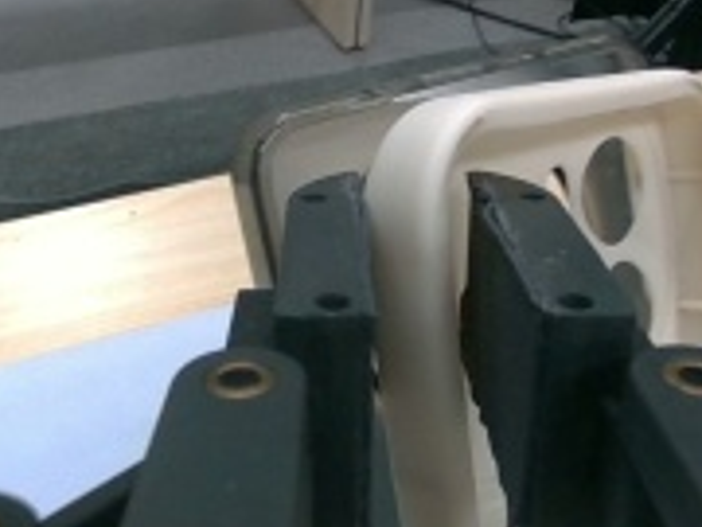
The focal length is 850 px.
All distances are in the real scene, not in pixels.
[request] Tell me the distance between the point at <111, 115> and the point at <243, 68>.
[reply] 0.30 m
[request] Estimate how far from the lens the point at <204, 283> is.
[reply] 0.34 m
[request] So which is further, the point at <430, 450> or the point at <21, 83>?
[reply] The point at <21, 83>
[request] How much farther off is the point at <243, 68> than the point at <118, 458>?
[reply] 1.46 m
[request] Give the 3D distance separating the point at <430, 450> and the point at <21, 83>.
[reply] 1.72 m
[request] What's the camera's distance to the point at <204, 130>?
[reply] 1.55 m
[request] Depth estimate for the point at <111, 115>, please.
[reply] 1.57 m
